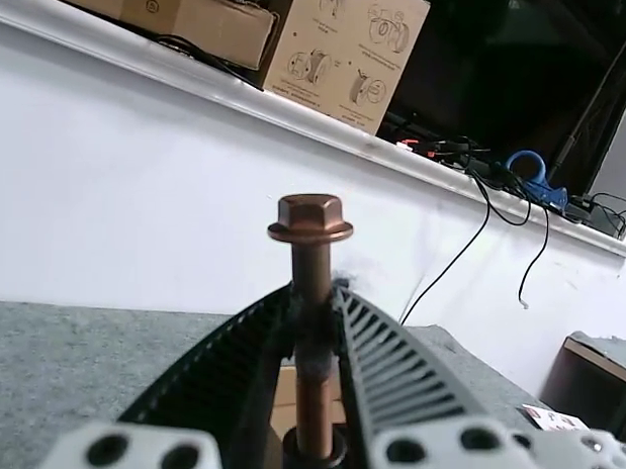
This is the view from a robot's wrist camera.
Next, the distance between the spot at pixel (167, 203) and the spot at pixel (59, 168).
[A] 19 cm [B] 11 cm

[B] 11 cm

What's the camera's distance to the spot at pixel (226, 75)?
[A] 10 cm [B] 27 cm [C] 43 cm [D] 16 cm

[C] 43 cm

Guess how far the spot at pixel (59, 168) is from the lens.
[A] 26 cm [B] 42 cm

[B] 42 cm

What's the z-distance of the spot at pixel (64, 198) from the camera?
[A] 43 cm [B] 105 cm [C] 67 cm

[A] 43 cm

